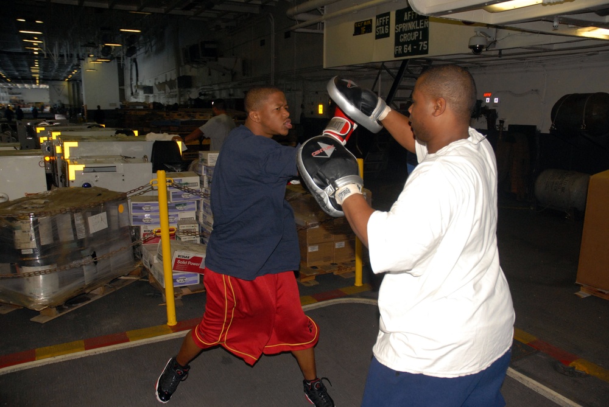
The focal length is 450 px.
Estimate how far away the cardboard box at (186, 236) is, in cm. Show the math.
Opposite edges: (176, 234), (200, 237)
Real span ≈ 30.0 cm
Apparent span = sqrt((200 - 176)^2 + (237 - 234)^2) = 24 px
Distance from the camera = focal length * real span / apparent span = 450 * 30.0 / 24 = 562.5 cm
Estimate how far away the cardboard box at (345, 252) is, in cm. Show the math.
Opposite edges: (344, 239), (344, 262)
Real span ≈ 28.2 cm
Apparent span = 262 - 239 = 23 px
Distance from the camera = focal length * real span / apparent span = 450 * 28.2 / 23 = 551.7 cm
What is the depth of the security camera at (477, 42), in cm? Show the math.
Opposite edges: (471, 50), (485, 36)
Real span ≈ 27.0 cm
Apparent span = sqrt((485 - 471)^2 + (50 - 36)^2) = 20 px
Distance from the camera = focal length * real span / apparent span = 450 * 27.0 / 20 = 607.5 cm
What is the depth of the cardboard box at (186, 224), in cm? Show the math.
Opposite edges: (177, 224), (198, 225)
Real span ≈ 26.5 cm
Apparent span = sqrt((198 - 177)^2 + (225 - 224)^2) = 21 px
Distance from the camera = focal length * real span / apparent span = 450 * 26.5 / 21 = 567.9 cm
